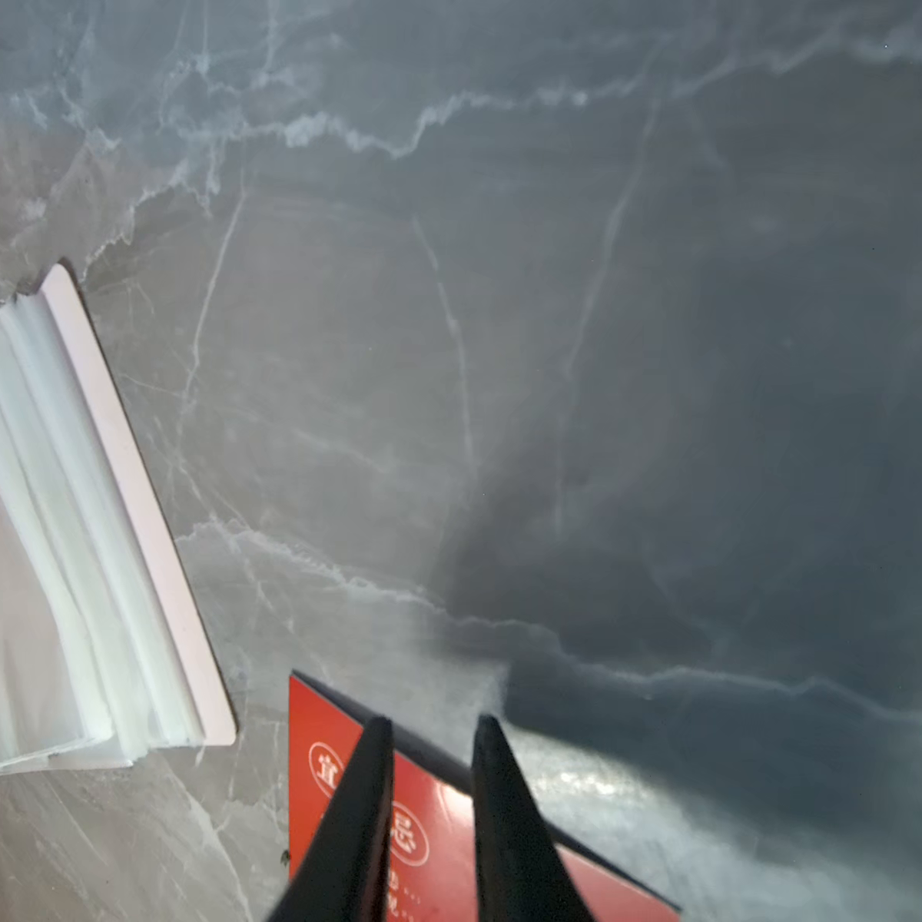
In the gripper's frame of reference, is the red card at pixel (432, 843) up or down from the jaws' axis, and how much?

It's 3.9 cm down.

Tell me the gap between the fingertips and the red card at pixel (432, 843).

3.9 cm in a straight line.

